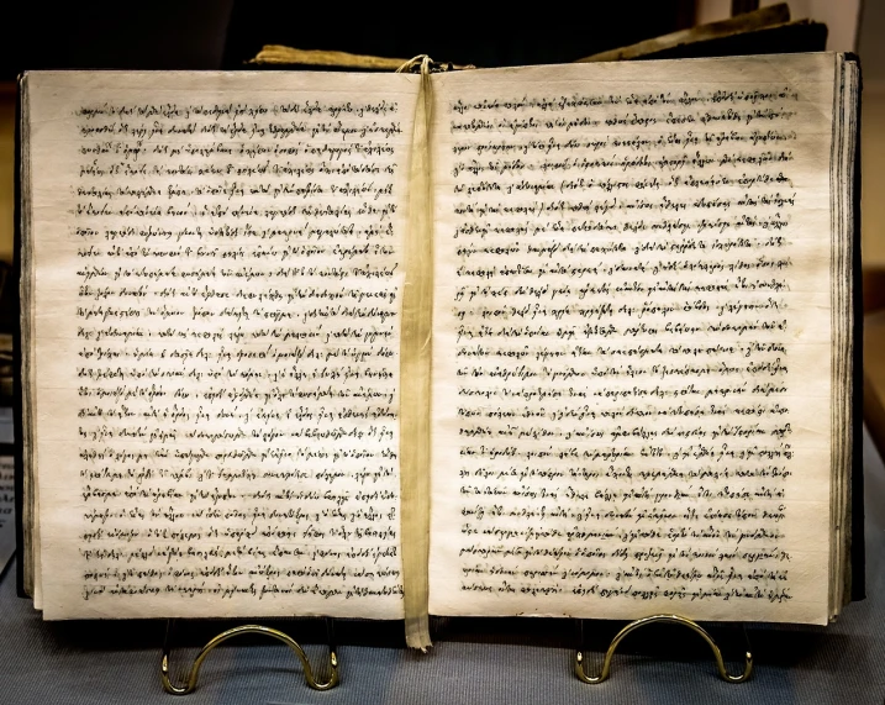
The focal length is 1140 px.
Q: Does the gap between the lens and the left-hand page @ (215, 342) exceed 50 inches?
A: no
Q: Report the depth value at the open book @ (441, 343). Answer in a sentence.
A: The z-distance from the camera to the open book @ (441, 343) is 18.8 inches.
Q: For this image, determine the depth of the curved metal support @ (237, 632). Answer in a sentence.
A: The depth at the curved metal support @ (237, 632) is 18.7 inches.
